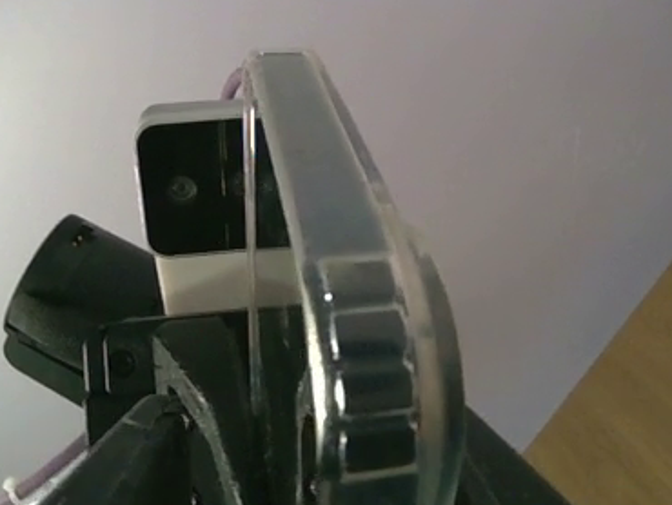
[INFO] farther from camera (the surface at <627, 109> vs the surface at <313, 155>): the surface at <627, 109>
[INFO] farther from camera (the surface at <164, 480> vs the surface at <402, 427>): the surface at <164, 480>
[INFO] farther from camera (the surface at <135, 498> vs the surface at <594, 502>): the surface at <594, 502>
[INFO] the surface at <596, 425> depth: 27.0 inches
[INFO] Distance (the surface at <627, 109>, the surface at <596, 425>): 12.6 inches
[INFO] the surface at <164, 480>–the surface at <313, 155> distance: 1.6 inches
